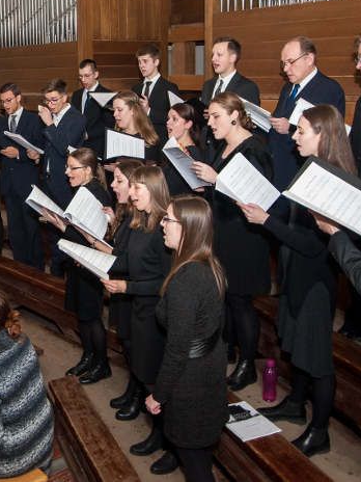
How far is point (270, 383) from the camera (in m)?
3.820
